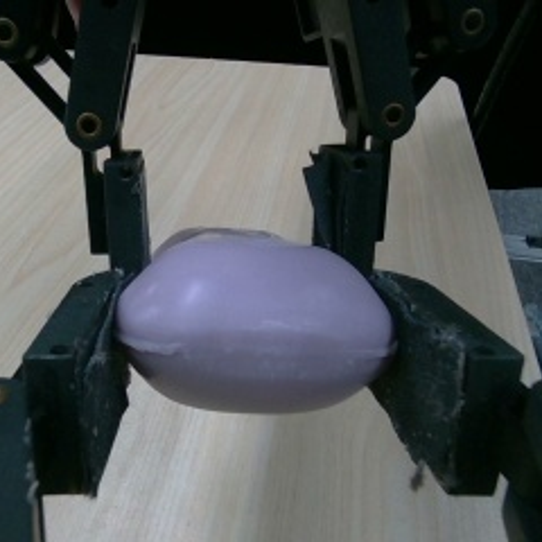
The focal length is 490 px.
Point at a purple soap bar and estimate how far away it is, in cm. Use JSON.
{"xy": [256, 333], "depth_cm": 7.5}
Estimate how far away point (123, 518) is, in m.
0.176
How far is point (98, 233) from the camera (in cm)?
12.0
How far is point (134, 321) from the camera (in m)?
0.081
